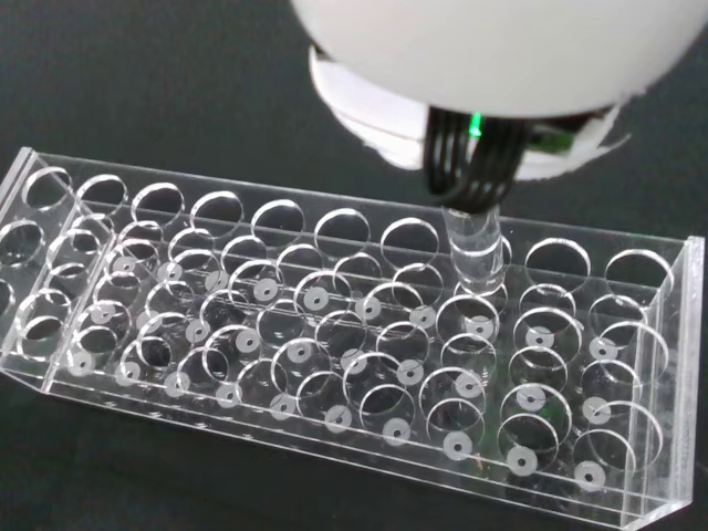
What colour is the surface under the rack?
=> Black
Estimate, in the real 3D scene, the distance from the rack at pixel (331, 353) to the spot at pixel (642, 126).
=> About 17.8cm
What's the distance from my viewpoint to the rack at pixel (331, 353)?
=> About 28.3cm
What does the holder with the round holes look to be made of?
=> Clear plastic, probably acrylic
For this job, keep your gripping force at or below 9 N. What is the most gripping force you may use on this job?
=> I may use at most 9 N of gripping force.
Find the distance between the spot at pixel (352, 162) and the camera.
=> About 33.0cm
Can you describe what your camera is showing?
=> A clear rack with rows of round holes sits on a dark surface, with a clear tube in one of the holes beneath a white and black device with a small green light.
